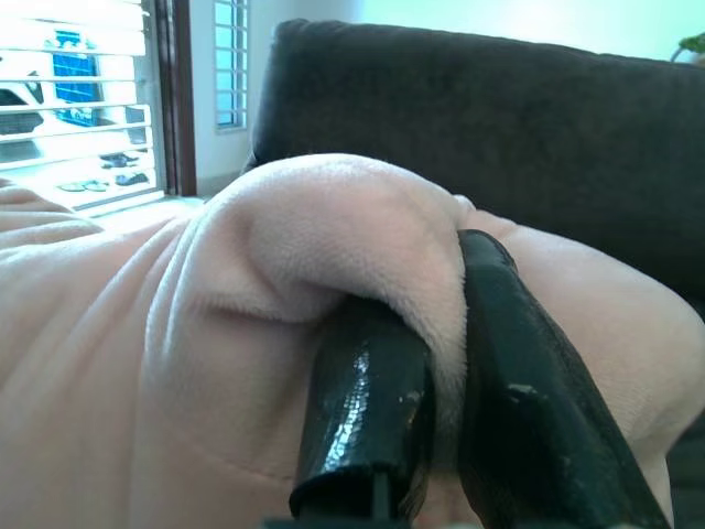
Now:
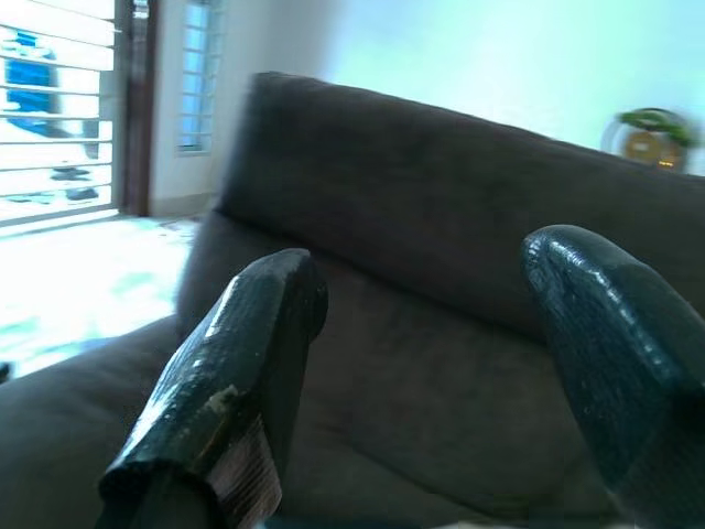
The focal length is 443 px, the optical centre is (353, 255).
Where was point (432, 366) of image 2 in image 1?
hidden
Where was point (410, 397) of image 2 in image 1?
hidden
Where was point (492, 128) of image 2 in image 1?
[529, 46]
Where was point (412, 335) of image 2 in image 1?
hidden
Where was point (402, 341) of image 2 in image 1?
hidden
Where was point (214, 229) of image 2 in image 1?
hidden
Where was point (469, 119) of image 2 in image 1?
[503, 40]
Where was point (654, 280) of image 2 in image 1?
on the gripper
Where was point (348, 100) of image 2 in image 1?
[374, 36]
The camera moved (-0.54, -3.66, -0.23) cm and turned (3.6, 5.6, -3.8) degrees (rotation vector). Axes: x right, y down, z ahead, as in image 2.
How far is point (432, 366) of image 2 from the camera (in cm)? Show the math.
In image 1: hidden, so can't triangulate
Depth by eye ≈ 51.0 cm
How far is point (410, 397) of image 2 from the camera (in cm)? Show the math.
In image 1: hidden, so can't triangulate
Depth by eye ≈ 51.0 cm
